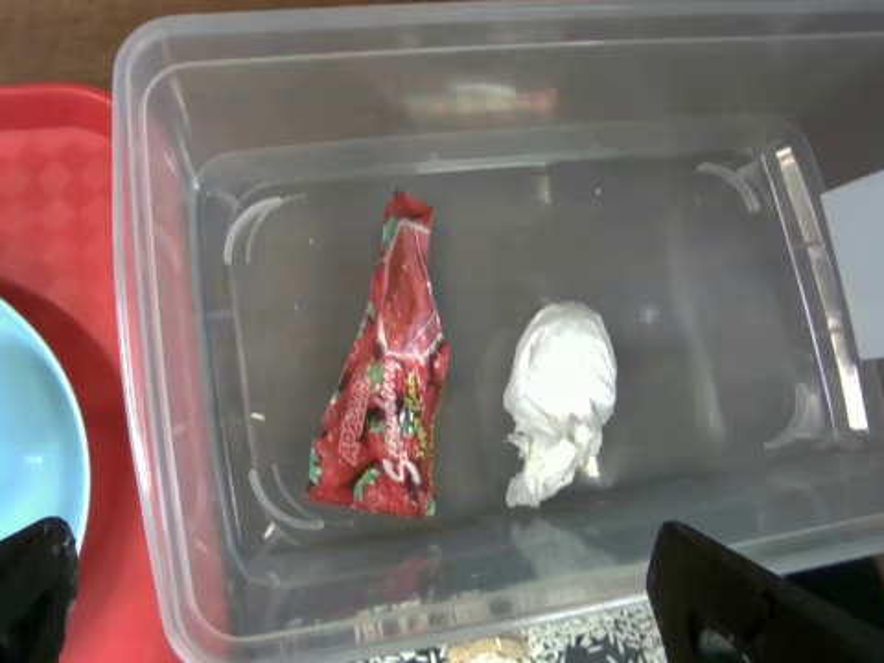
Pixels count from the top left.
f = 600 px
Q1. Imagine a barrier running down the right edge of the frame. Which would be nearer to it sideways, the white paper wad or the red wrapper?
(A) the white paper wad (B) the red wrapper
A1. (A) the white paper wad

Q2. To bring the red wrapper horizontally closer to the white paper wad, is moving it rightward in the image the wrong way?
(A) no (B) yes
A2. (A) no

